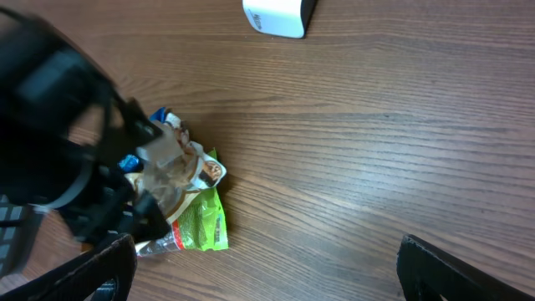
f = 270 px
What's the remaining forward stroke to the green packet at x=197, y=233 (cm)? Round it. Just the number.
22
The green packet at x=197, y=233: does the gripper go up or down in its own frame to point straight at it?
down
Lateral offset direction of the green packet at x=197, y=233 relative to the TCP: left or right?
left
